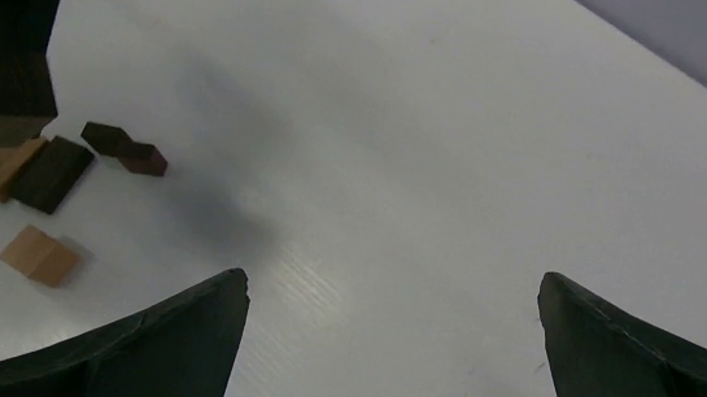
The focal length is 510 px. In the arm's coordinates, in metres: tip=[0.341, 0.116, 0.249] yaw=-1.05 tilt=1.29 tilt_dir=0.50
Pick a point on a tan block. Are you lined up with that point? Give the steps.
Tan block: pixel (34, 253)
Going straight down, the gripper lands at: (387, 378)
Gap right in the image ≈ -0.251 m
Gap up in the image ≈ 0.077 m
Image right, in the arm's axes = (cos(yaw), sin(yaw)) = (cos(-1.05), sin(-1.05)) = (0.498, -0.867)
Image up, in the arm's axes = (-sin(yaw), cos(yaw)) = (0.867, 0.498)
Move = gap right × image right + gap up × image up = -0.251 × (0.498, -0.867) + 0.077 × (0.867, 0.498) = (-0.058, 0.256) m
Goal = tip + move = (0.341, 0.116) + (-0.058, 0.256) = (0.283, 0.372) m
Length of the move = √((-0.058)² + 0.256²) = 0.262 m
Lined up (within 0.02 m)? 0.262 ≥ 0.02, so no
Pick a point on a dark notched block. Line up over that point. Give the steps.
Dark notched block: pixel (64, 160)
Going straight down, the gripper lands at: (387, 378)
Gap right in the image ≈ -0.260 m
Gap up in the image ≈ 0.161 m
Image right, in the arm's axes = (cos(yaw), sin(yaw)) = (cos(-1.05), sin(-1.05)) = (0.498, -0.867)
Image up, in the arm's axes = (-sin(yaw), cos(yaw)) = (0.867, 0.498)
Move = gap right × image right + gap up × image up = -0.260 × (0.498, -0.867) + 0.161 × (0.867, 0.498) = (0.010, 0.306) m
Goal = tip + move = (0.341, 0.116) + (0.010, 0.306) = (0.351, 0.422) m
Length of the move = √(0.010² + 0.306²) = 0.306 m
Already lined up (within 0.02 m)? 0.306 ≥ 0.02, so no
